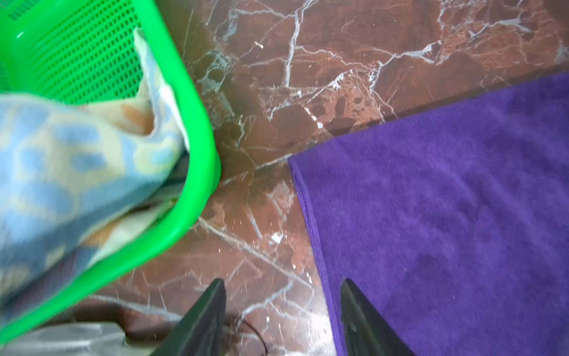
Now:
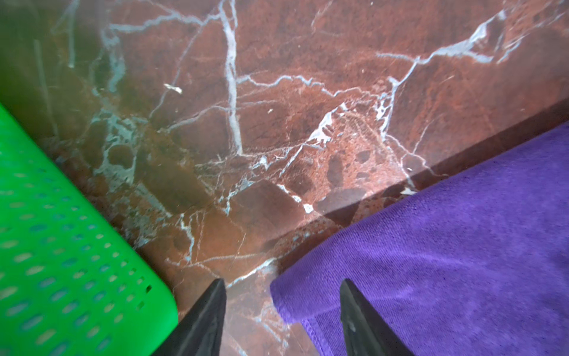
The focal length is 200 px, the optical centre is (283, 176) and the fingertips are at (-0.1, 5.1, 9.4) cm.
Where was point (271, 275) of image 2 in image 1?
[287, 165]
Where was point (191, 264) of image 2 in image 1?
[237, 148]
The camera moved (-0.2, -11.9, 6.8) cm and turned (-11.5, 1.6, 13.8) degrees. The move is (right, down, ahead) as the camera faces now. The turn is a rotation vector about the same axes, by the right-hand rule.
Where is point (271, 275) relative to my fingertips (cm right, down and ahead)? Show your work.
Match in image 1: (287, 165)
Lens distortion: small
With the camera's turn undone = (287, 165) rotated by (11.5, -1.6, -13.8) degrees = (274, 124)
Parallax in y = 124 - 275 = -151 px
Pixels from centre = 124 - 176 = -52 px
Depth = (focal length × move down - pixels from centre × move ahead) / parallax = (200 × (-11.9) - (-52) × 6.8) / (-151) = (-2380 - (-353.6)) / (-151) = -2026.4 / (-151) = 13.4 cm
Right of the camera ≈ -0.8 cm
Down from the camera ≈ 6.2 cm
From the fingertips = (right, down, depth) - fingertips = (-0.8, 6.2, 13.4) - (-0.1, 5.1, 9.4) = (-0.7, 1.1, 4.0) cm
Between the fingers? no
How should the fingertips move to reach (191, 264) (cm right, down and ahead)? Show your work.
Match in image 1: (237, 148)
Lens distortion: small
With the camera's turn undone = (237, 148) rotated by (11.5, -1.6, -13.8) degrees = (218, 119)
Parallax in y = 119 - 264 = -145 px
Pixels from centre = 119 - 176 = -57 px
Depth = (focal length × move down - pixels from centre × move ahead) / parallax = (200 × (-11.9) - (-57) × 6.8) / (-145) = (-2380 - (-387.6)) / (-145) = -1992.4 / (-145) = 13.7 cm
Right of the camera ≈ -6.3 cm
Down from the camera ≈ 5.6 cm
From the fingertips = (right, down, depth) - fingertips = (-6.3, 5.6, 13.7) - (-0.1, 5.1, 9.4) = (-6.2, 0.5, 4.3) cm
Between the fingers? no
